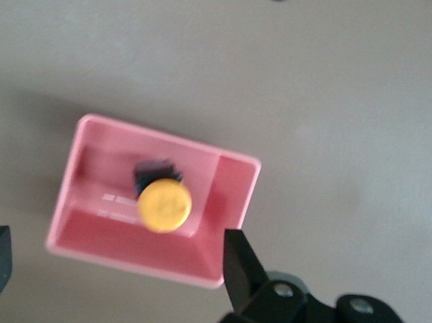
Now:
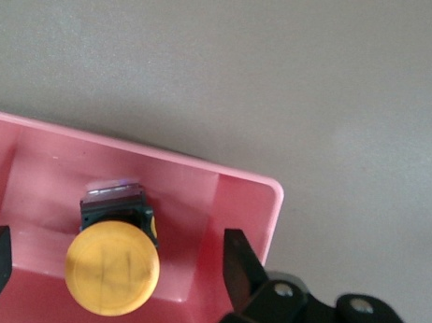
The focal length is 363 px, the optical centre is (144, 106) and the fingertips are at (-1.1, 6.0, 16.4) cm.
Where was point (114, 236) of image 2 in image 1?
[167, 188]
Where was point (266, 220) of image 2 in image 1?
[249, 183]
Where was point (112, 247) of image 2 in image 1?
[166, 194]
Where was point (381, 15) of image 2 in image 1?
[332, 52]
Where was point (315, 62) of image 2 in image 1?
[287, 82]
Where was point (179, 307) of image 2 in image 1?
[190, 239]
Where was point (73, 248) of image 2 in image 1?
[143, 195]
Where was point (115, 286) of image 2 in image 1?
[166, 215]
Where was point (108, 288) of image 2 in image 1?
[162, 217]
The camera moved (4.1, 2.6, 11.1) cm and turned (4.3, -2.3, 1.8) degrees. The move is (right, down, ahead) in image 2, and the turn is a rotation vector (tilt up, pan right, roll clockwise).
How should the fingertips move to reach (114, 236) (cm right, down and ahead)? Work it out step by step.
Same point in image 1: (167, 188)
Lens distortion: small
Without the rotation = (167, 188) rotated by (-4.3, 2.3, -1.8) degrees = (185, 217)
Shift in x = 185 − 114 = 71 px
Pixels from centre = 185 − 144 = 41 px
Depth = (focal length × move right − pixels from centre × move ahead) ÷ shift = (363 × 4.1 − 41 × 11.1) ÷ 71 = (1488.3 − 455.1) ÷ 71 = 1033.2 ÷ 71 = 14.6 cm
Right of the camera = (x − centre x) × depth ÷ focal length = (114 − 144) × 14.6 ÷ 363 = -1.2 cm
Down from the camera = (y − centre y) × depth ÷ focal length = (236 − 106) × 14.6 ÷ 363 = 5.2 cm
Offset = (right, down, depth) − fingertips = (-1.2, 5.2, 14.6) − (-1.1, 6.0, 16.4) = (-0.1, -0.8, -1.8) cm
Between the fingers? yes
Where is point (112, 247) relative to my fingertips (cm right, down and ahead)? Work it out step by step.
Same point in image 1: (166, 194)
Lens distortion: small
Without the rotation = (166, 194) rotated by (-4.3, 2.3, -1.8) degrees = (185, 223)
Shift in x = 185 − 112 = 73 px
Pixels from centre = 185 − 144 = 41 px
Depth = (focal length × move right − pixels from centre × move ahead) ÷ shift = (363 × 4.1 − 41 × 11.1) ÷ 73 = (1488.3 − 455.1) ÷ 73 = 1033.2 ÷ 73 = 14.2 cm
Right of the camera = (x − centre x) × depth ÷ focal length = (112 − 144) × 14.2 ÷ 363 = -1.3 cm
Down from the camera = (y − centre y) × depth ÷ focal length = (247 − 106) × 14.2 ÷ 363 = 5.5 cm
Offset = (right, down, depth) − fingertips = (-1.3, 5.5, 14.2) − (-1.1, 6.0, 16.4) = (-0.2, -0.5, -2.2) cm
Between the fingers? yes
